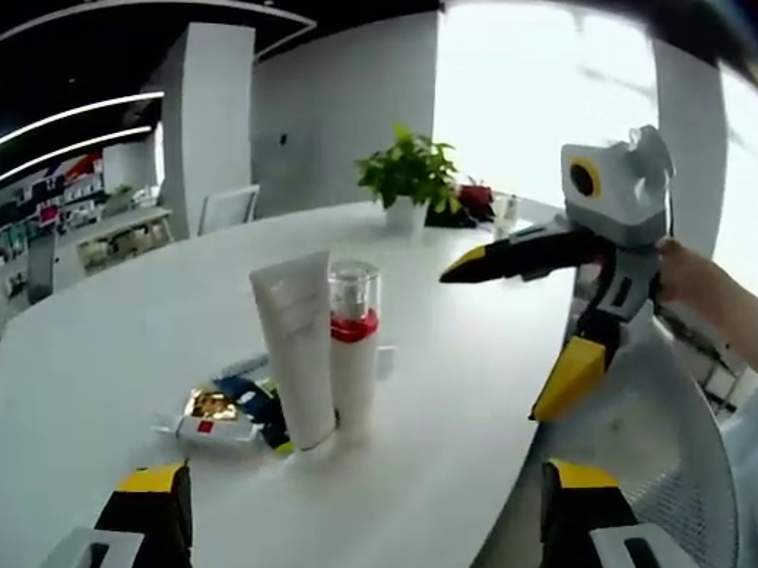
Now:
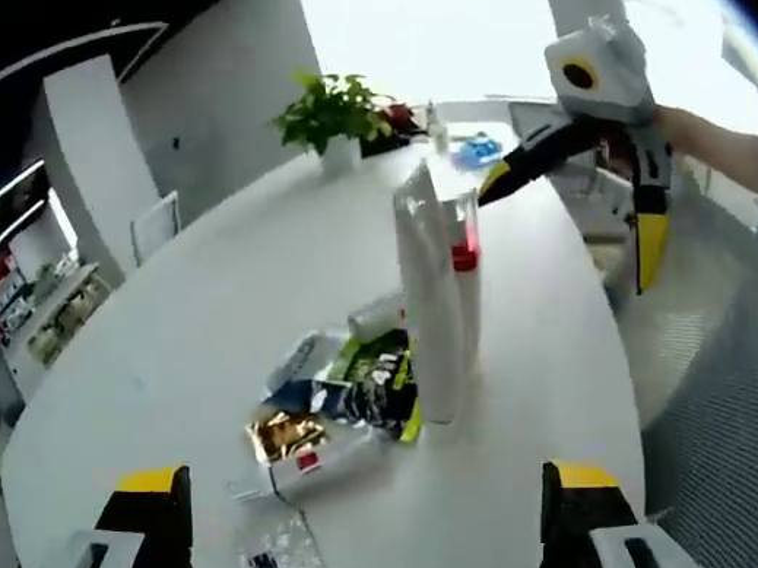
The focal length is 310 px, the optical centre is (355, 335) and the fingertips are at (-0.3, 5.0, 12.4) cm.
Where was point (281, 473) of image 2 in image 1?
[186, 424]
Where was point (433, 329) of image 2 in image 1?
[288, 377]
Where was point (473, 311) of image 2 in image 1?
[353, 378]
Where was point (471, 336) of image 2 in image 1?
[346, 399]
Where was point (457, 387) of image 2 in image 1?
[316, 430]
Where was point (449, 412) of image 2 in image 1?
[305, 444]
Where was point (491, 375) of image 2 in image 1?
[377, 441]
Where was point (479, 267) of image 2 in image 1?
[369, 343]
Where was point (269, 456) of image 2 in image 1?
[193, 414]
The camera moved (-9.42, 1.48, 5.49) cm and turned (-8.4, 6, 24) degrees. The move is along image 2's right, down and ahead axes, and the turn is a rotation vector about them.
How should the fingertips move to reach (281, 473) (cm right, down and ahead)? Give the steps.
Match in image 1: (186, 424)
Lens distortion: too large to triangulate
Estimated depth ≈ 20.2 cm
Right of the camera ≈ -5.3 cm
Down from the camera ≈ 9.9 cm
Offset = (right, down, depth) - fingertips = (-5.3, 9.9, 20.2) - (-0.3, 5.0, 12.4) = (-5.0, 4.9, 7.8) cm
Between the fingers? no
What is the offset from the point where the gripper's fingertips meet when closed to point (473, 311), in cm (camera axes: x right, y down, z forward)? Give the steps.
Match in image 1: (353, 378)
Lens distortion: small
With the camera's turn undone = (353, 378) rotated by (8.4, -6, -24) degrees = (330, 337)
Parallax in x = 330 - 473 = -143 px
Pixels from centre = 330 - 355 = -25 px
Depth = (focal length * move right - pixels from centre * move ahead) / parallax = (310 * (-9.42) - (-25) * 5.49) / (-143) = (-2920.2 - (-137.25)) / (-143) = -2782.95 / (-143) = 19.5 cm
Right of the camera ≈ 7.8 cm
Down from the camera ≈ -1.6 cm
Offset = (right, down, depth) - fingertips = (7.8, -1.6, 19.5) - (-0.3, 5.0, 12.4) = (8.1, -6.6, 7.1) cm
Between the fingers? no
